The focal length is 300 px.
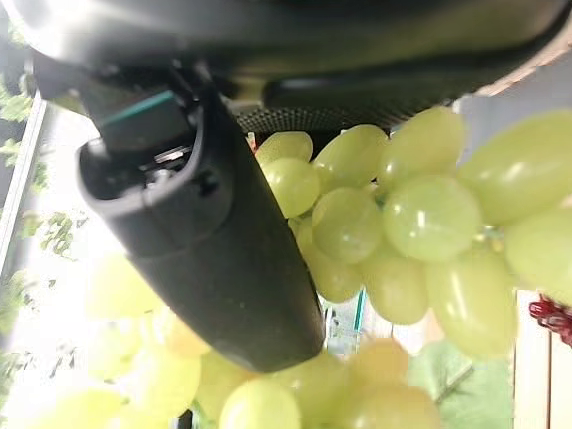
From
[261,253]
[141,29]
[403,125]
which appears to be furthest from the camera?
[403,125]

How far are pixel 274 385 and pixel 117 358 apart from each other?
0.168 ft

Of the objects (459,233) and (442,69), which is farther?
(459,233)

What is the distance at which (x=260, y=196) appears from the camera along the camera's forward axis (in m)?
0.066

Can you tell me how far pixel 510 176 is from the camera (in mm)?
80

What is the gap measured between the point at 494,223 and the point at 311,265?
0.053m

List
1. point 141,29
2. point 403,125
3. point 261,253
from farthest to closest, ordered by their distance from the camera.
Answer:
point 403,125 > point 261,253 > point 141,29

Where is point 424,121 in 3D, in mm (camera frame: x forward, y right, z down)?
(100, 45, -30)

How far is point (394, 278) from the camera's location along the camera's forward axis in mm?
99

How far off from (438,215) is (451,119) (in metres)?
0.040

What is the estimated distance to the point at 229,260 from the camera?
6.5 cm

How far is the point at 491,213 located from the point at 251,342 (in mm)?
76

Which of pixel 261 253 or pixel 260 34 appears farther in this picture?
pixel 261 253

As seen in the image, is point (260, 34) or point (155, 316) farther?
point (155, 316)

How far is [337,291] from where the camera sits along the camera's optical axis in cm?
10.0

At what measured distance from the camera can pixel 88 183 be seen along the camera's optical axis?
0.056 m

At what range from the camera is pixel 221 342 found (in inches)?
3.22

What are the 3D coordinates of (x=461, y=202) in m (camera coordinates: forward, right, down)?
(0.081, 0.046, -0.003)

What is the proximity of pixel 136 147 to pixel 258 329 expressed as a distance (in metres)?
0.056

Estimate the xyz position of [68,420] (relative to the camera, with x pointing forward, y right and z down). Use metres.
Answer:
(0.089, -0.066, 0.062)

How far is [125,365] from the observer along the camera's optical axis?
0.097 meters

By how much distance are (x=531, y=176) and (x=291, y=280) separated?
0.066m

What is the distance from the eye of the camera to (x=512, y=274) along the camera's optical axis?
3.38 inches
